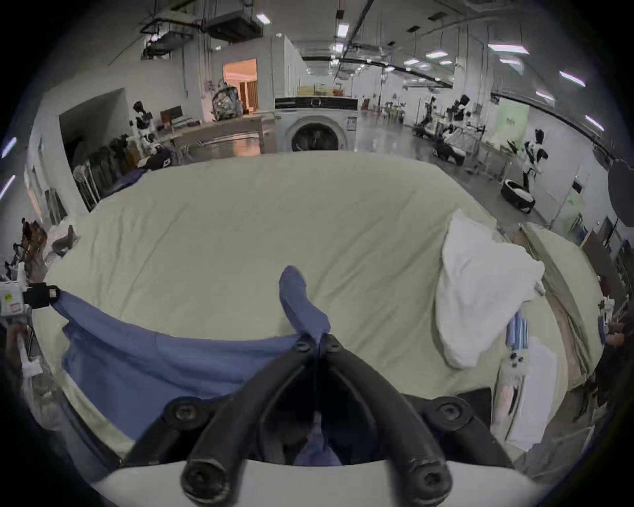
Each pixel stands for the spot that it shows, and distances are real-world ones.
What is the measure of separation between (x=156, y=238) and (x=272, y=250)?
34.5 cm

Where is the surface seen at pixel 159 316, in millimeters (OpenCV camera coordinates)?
(-286, 115, 251)

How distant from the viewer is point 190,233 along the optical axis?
394 millimetres

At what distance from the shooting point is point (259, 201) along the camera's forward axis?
1.572ft

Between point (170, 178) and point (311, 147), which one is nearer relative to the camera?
point (170, 178)

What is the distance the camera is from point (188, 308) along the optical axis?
0.27m

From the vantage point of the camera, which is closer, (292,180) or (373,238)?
(373,238)

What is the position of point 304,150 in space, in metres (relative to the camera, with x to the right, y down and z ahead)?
(-0.091, -0.785, 1.289)

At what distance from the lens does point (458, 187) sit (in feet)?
2.04

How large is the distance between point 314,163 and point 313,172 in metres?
0.10

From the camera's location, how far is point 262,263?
13.26 inches

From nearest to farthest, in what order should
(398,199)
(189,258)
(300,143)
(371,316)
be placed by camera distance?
1. (371,316)
2. (189,258)
3. (398,199)
4. (300,143)

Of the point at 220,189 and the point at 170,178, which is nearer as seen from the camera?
the point at 220,189

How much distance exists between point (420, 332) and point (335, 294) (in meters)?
0.15

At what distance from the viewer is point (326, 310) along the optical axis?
27.4 cm

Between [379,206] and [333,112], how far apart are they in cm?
102.9

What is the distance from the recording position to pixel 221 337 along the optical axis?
0.24 m

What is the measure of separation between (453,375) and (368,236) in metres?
0.30

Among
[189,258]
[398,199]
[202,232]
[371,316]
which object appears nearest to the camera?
[371,316]

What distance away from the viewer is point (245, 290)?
299 mm

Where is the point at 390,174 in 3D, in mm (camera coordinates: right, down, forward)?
(272, -296, 626)

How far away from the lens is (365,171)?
62.9cm

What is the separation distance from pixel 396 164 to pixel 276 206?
0.58 meters
